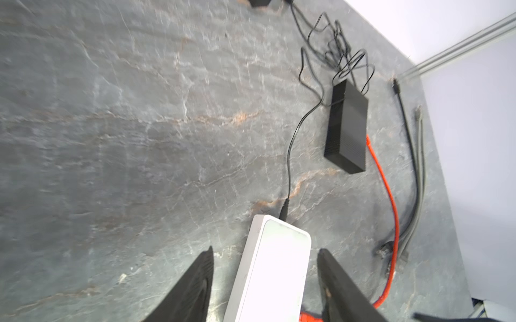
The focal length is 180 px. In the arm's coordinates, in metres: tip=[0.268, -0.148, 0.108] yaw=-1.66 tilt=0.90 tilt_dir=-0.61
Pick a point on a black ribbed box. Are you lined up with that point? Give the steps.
Black ribbed box: pixel (344, 150)
Where the gripper would land if lowered vertically: (205, 242)
Gap right in the image ≈ 0.188 m
Gap up in the image ≈ 0.107 m
Image right, in the arm's axes = (cos(yaw), sin(yaw)) = (cos(-1.66), sin(-1.66)) = (-0.089, -0.996)
Image up, in the arm's axes = (-sin(yaw), cos(yaw)) = (0.996, -0.089)
Move = gap right × image right + gap up × image up = 0.188 × (-0.089, -0.996) + 0.107 × (0.996, -0.089) = (0.090, -0.197) m
Goal = tip + move = (0.268, -0.148) + (0.090, -0.197) = (0.358, -0.345) m
Length of the move = √(0.090² + (-0.197)²) = 0.217 m
Lined up (within 0.02 m)? 0.217 ≥ 0.02, so no
